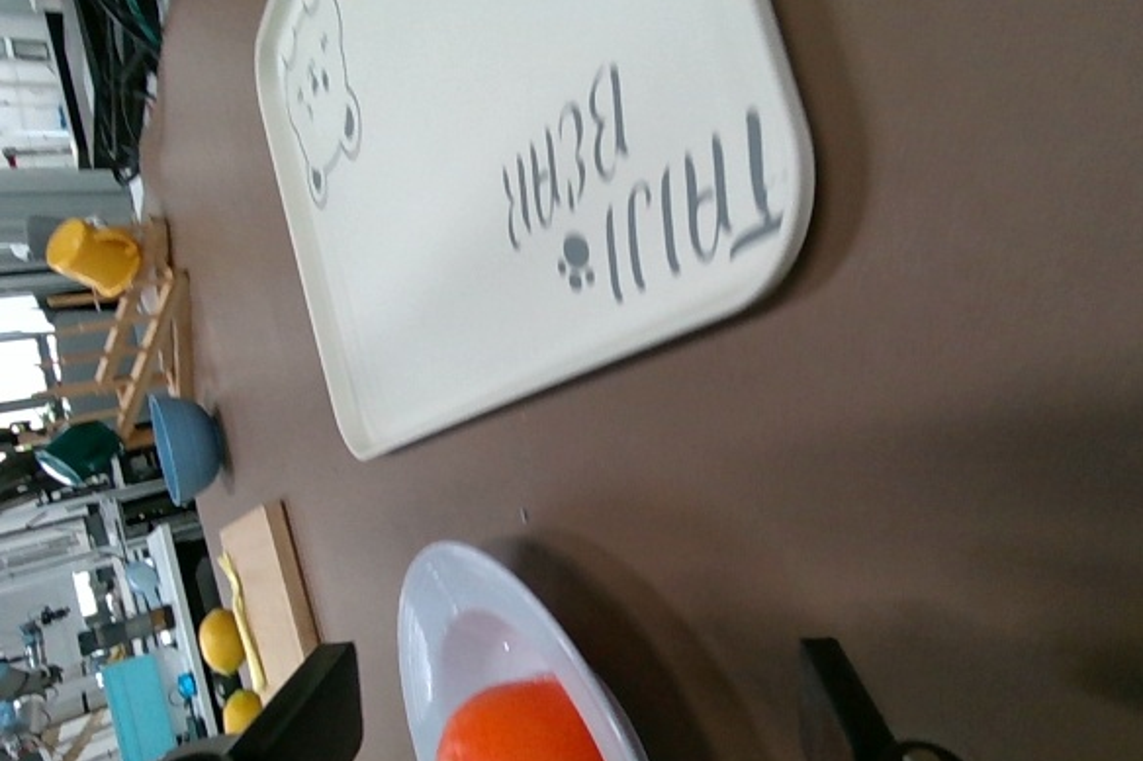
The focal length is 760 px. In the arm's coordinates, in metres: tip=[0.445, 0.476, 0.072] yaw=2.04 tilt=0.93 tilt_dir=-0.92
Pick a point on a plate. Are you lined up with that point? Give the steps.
Plate: pixel (435, 634)
Going straight down, the gripper lands at: (796, 553)
Offset right in the picture ≈ -0.178 m
Offset up in the picture ≈ -0.103 m
Picture right, in the arm's axes = (cos(yaw), sin(yaw)) = (cos(2.04), sin(2.04)) = (-0.452, 0.892)
Picture up, in the arm's axes = (-sin(yaw), cos(yaw)) = (-0.892, -0.452)
Move = offset right × picture right + offset up × picture up = -0.178 × (-0.452, 0.892) + (-0.103) × (-0.892, -0.452) = (0.172, -0.112) m
New position = tip + move = (0.445, 0.476) + (0.172, -0.112) = (0.617, 0.364) m
Distance to move = √(0.172² + (-0.112)²) = 0.205 m
Lined up (within 0.02 m)? 0.205 ≥ 0.02, so no
